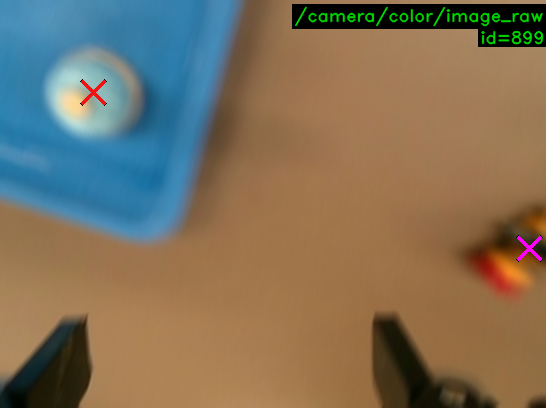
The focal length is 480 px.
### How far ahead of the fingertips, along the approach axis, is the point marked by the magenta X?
To be level with the point marked by the magenta X, the gripper must still advance 18.5 centimetres.

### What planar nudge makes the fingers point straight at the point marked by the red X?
Relative to where the gripper currently aims, the point marked by the red X lies 10.6 centimetres to the left and 8.0 centimetres up.

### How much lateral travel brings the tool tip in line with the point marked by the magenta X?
The lateral move that lines the hand up with the point marked by the magenta X is 21.0 centimetres to the right.

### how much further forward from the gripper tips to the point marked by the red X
Only counting the approach direction, the point marked by the red X is forward of the fingertip plane by 18.6 centimetres.

